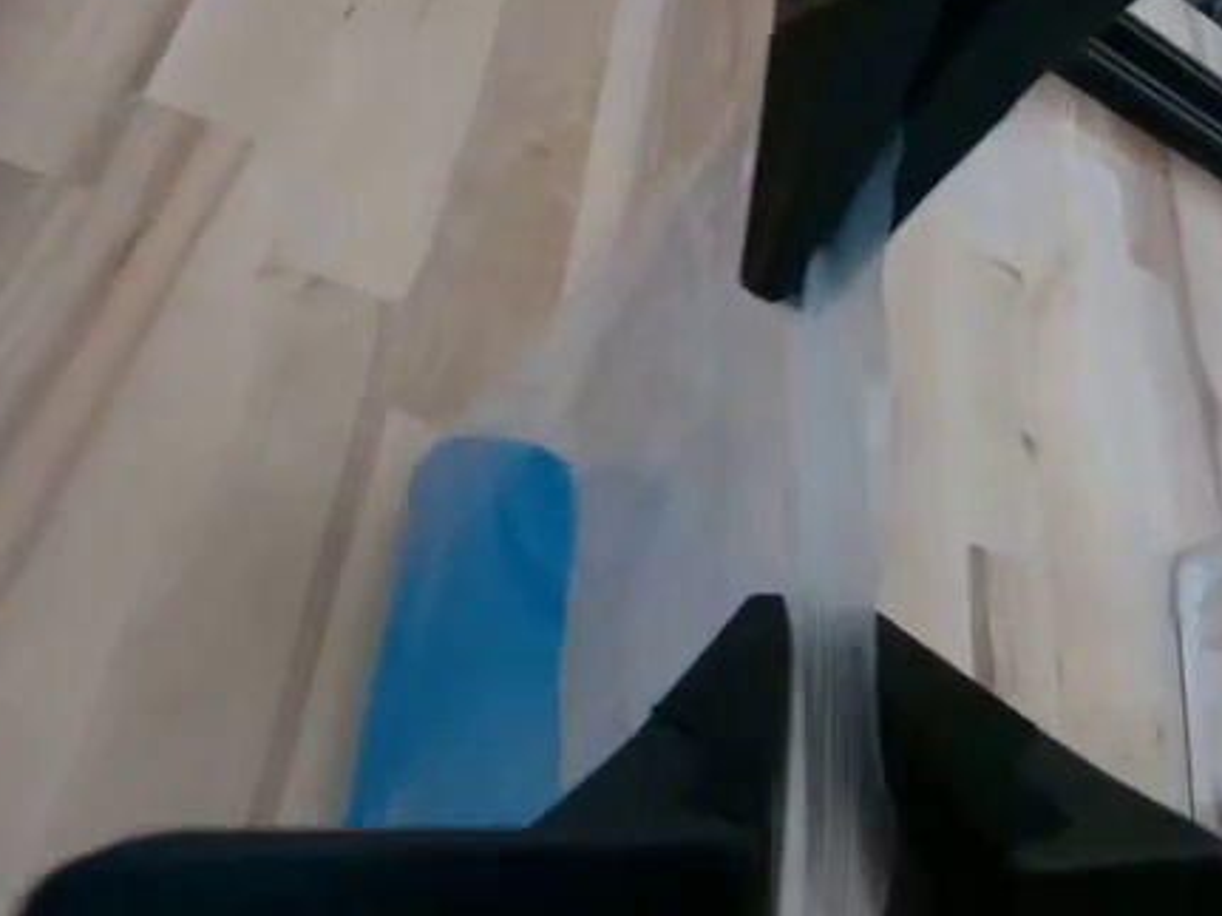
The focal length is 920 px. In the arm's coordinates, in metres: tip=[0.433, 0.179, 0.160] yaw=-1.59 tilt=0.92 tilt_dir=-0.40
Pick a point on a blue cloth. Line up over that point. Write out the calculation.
Blue cloth: pixel (463, 713)
Spot straight below the gripper: (501, 805)
Gap right in the picture ≈ -0.012 m
Gap up in the picture ≈ 0.022 m
Picture right, in the arm's axes = (cos(yaw), sin(yaw)) = (cos(-1.59), sin(-1.59)) = (-0.019, -1.000)
Picture up, in the arm's axes = (-sin(yaw), cos(yaw)) = (1.000, -0.019)
Move = gap right × picture right + gap up × picture up = -0.012 × (-0.019, -1.000) + 0.022 × (1.000, -0.019) = (0.022, 0.012) m
Target = tip + move = (0.433, 0.179) + (0.022, 0.012) = (0.455, 0.191) m
Length of the move = √(0.022² + 0.012²) = 0.025 m
Lined up before the move (within 0.02 m)? 0.025 ≥ 0.02, so no
